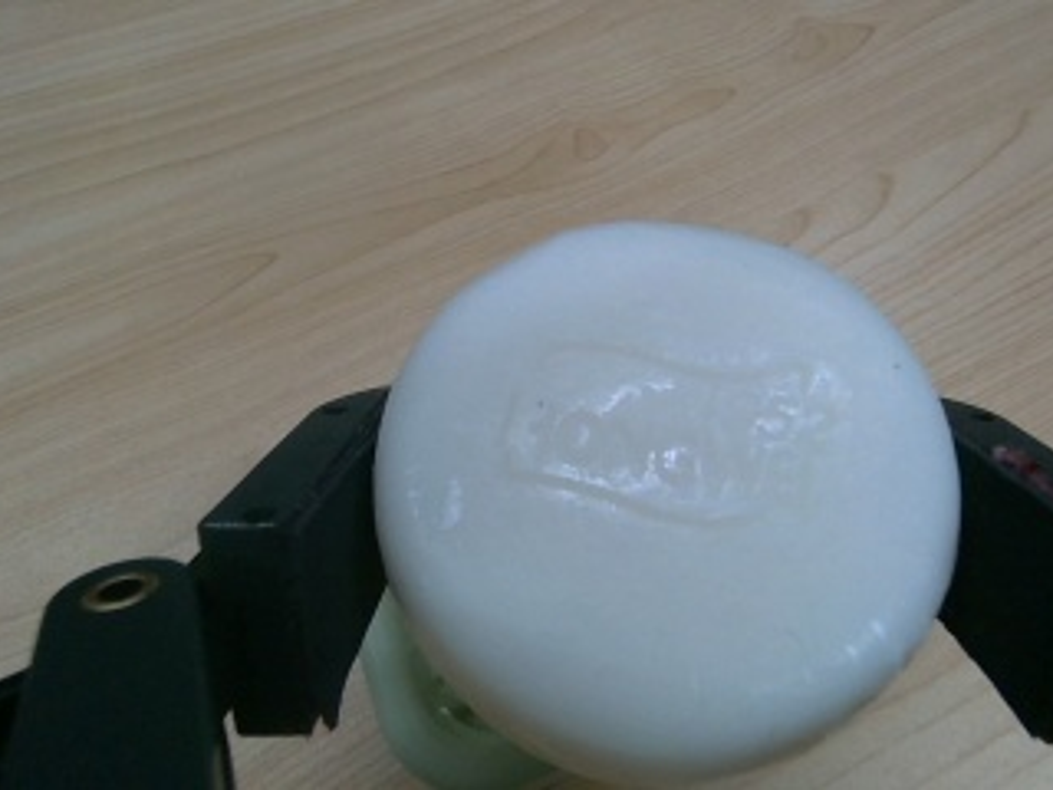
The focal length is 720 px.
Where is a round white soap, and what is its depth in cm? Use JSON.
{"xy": [669, 475], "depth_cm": 7.1}
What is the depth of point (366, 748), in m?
0.151
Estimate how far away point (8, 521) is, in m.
0.171
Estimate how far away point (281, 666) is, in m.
0.067
